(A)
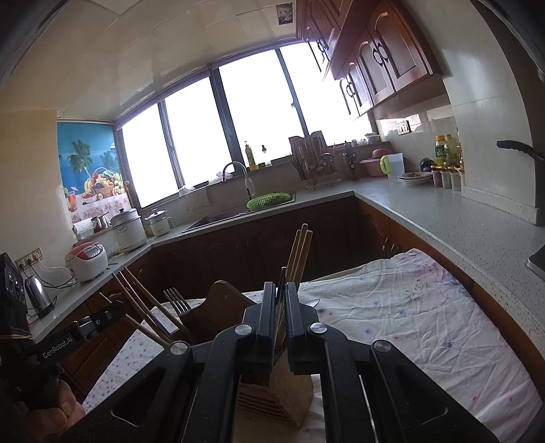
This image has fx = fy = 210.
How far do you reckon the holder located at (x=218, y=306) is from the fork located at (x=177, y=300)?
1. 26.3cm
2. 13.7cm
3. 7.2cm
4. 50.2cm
3.
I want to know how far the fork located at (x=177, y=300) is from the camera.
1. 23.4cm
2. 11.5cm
1.
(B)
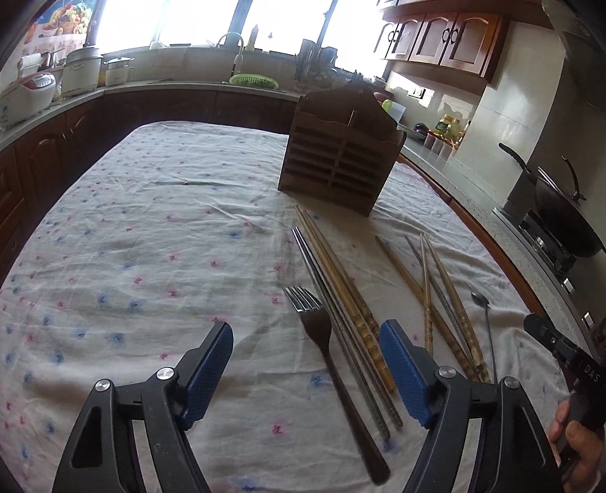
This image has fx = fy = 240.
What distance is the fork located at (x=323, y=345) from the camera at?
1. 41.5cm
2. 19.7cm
2.
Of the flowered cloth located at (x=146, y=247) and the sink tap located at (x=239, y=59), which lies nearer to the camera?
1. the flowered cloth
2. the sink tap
1.
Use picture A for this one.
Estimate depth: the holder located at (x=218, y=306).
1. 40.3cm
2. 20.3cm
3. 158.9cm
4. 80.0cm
2.
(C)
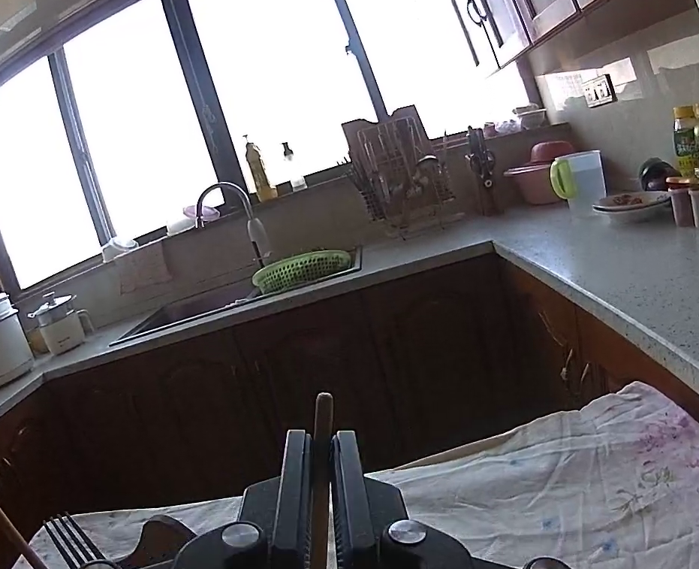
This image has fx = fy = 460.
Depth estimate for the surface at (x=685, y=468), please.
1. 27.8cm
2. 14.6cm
1.
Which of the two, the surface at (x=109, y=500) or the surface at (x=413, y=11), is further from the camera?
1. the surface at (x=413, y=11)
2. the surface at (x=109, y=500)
1.
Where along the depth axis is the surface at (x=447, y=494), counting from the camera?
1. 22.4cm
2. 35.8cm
2.
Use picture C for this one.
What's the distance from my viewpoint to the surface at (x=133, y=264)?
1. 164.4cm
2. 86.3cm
1.
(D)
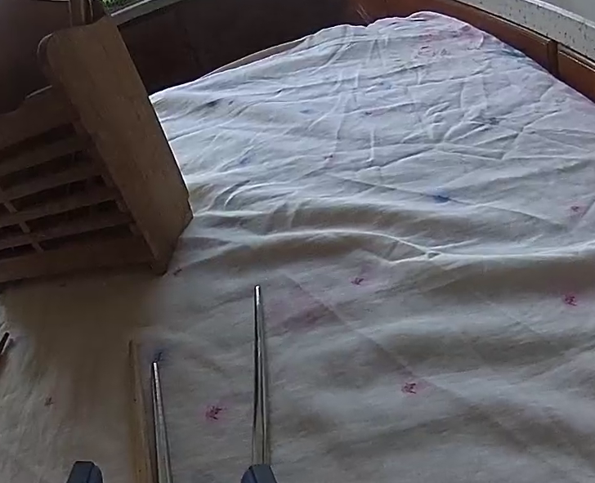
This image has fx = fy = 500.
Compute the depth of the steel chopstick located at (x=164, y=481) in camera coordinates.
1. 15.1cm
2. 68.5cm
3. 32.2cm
1.
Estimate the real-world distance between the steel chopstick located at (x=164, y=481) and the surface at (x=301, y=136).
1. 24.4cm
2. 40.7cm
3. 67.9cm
1.
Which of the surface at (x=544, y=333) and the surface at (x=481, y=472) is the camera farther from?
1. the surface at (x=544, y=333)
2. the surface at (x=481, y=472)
1.
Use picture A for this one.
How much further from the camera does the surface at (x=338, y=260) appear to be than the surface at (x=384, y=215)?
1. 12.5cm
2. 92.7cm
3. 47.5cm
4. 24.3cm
3.
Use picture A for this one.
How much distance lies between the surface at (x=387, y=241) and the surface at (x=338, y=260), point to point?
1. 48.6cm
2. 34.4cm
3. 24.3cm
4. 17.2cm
1.
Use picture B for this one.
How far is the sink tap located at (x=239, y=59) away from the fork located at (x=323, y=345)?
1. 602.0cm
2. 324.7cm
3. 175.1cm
3.
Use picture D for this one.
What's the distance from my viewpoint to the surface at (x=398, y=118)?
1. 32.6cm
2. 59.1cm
1.
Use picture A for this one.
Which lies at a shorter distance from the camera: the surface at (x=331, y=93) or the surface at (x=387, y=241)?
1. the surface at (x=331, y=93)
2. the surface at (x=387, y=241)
2.
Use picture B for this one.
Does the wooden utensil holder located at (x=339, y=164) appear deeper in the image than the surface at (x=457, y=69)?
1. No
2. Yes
1.
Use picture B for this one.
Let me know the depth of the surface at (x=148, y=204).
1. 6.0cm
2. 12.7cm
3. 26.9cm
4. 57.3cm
3.
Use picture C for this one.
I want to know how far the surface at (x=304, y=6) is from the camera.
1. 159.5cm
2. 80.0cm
1.
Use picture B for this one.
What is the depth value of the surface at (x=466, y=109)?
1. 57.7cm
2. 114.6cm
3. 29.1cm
2.
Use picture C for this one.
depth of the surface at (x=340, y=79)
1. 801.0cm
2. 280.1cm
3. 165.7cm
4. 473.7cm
3.
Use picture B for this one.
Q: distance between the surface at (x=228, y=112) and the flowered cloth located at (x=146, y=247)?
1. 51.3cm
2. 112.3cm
2.
